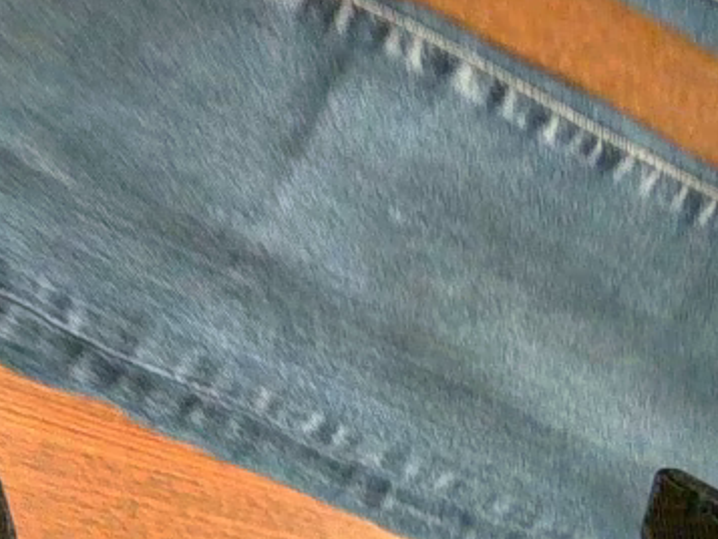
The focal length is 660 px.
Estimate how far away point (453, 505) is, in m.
0.206
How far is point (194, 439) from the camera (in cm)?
19.1
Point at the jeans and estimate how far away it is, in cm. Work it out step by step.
Pixel: (163, 161)
Opposite edges: (262, 472), (451, 26)
Apparent size = √((451 - 262)² + (472 - 26)²) = 484 px
Physical size ≈ 14.7 cm
Distance = focal length · physical size / apparent size = 660 · 14.7 / 484 = 20.0 cm
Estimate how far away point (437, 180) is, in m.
0.202
